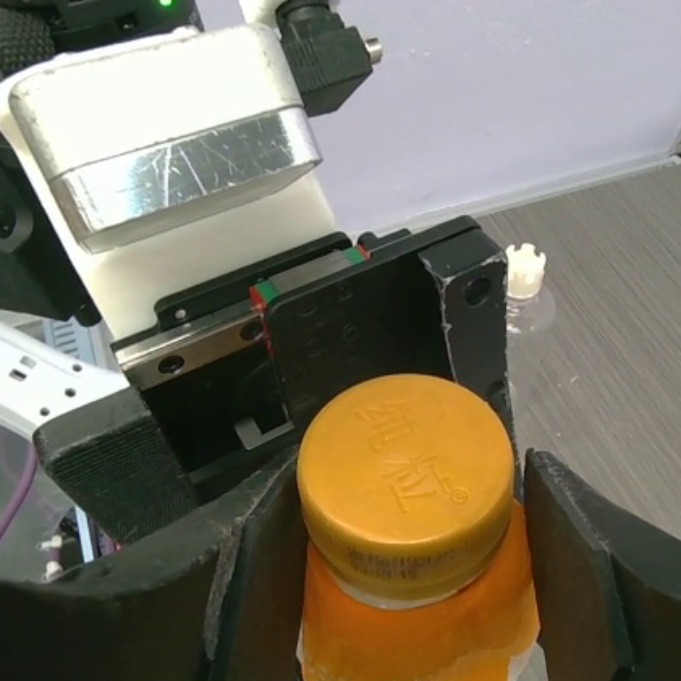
Query: Is it wrong to say that the bottle @ <421, 613> sits right of the cream-white cap @ <524, 259> from the camera's point of view?
Result: Yes
Query: To tow the cream-white cap @ <524, 259> further from the centre of the photo, which side of it should the rope be tied to, right or left?
Result: Right
